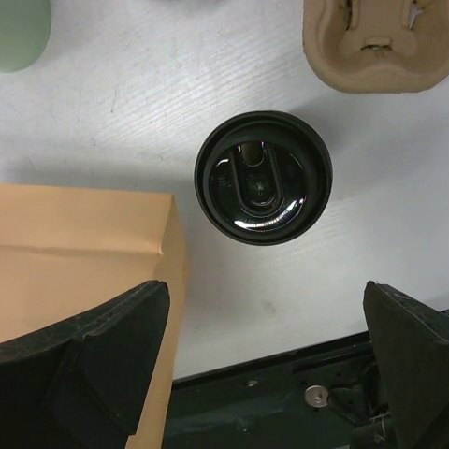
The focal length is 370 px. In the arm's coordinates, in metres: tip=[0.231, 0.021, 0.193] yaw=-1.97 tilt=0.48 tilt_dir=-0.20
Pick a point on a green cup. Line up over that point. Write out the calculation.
Green cup: at (9, 30)
Spot straight below the gripper: (275, 200)
Gap right in the image ≈ -0.209 m
Gap up in the image ≈ 0.103 m
Image right, in the arm's axes = (cos(yaw), sin(yaw)) = (cos(-1.97), sin(-1.97)) = (-0.389, -0.921)
Image up, in the arm's axes = (-sin(yaw), cos(yaw)) = (0.921, -0.389)
Move = gap right × image right + gap up × image up = -0.209 × (-0.389, -0.921) + 0.103 × (0.921, -0.389) = (0.176, 0.152) m
New position = tip + move = (0.231, 0.021) + (0.176, 0.152) = (0.407, 0.173) m
Distance to move = √(0.176² + 0.152²) = 0.233 m
Lined up to begin with (within 0.02 m)? 0.233 ≥ 0.02, so no
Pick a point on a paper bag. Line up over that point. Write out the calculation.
Paper bag: at (55, 252)
Spot straight below the gripper: (275, 200)
Gap right in the image ≈ -0.152 m
Gap up in the image ≈ -0.043 m
Image right, in the arm's axes = (cos(yaw), sin(yaw)) = (cos(-1.97), sin(-1.97)) = (-0.389, -0.921)
Image up, in the arm's axes = (-sin(yaw), cos(yaw)) = (0.921, -0.389)
Move = gap right × image right + gap up × image up = -0.152 × (-0.389, -0.921) + (-0.043) × (0.921, -0.389) = (0.020, 0.157) m
New position = tip + move = (0.231, 0.021) + (0.020, 0.157) = (0.251, 0.178) m
Distance to move = √(0.020² + 0.157²) = 0.158 m
Lined up to begin with (within 0.02 m)? 0.158 ≥ 0.02, so no
